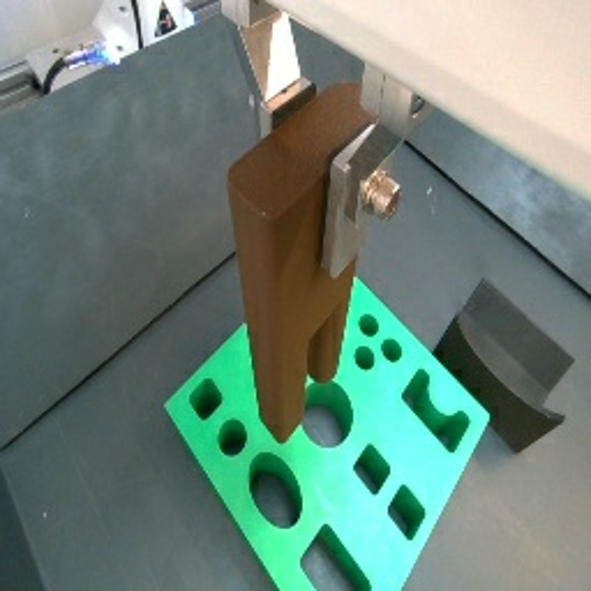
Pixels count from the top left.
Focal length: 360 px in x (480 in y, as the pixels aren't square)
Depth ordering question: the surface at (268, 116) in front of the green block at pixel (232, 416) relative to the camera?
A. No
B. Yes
B
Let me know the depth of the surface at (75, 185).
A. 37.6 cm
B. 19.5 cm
A
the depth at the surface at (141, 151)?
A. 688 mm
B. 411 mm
B
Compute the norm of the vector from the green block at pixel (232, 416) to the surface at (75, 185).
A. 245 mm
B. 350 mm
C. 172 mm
A
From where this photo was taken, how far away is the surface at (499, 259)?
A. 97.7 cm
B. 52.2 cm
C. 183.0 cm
B
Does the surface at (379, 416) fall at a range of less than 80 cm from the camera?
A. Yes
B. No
A
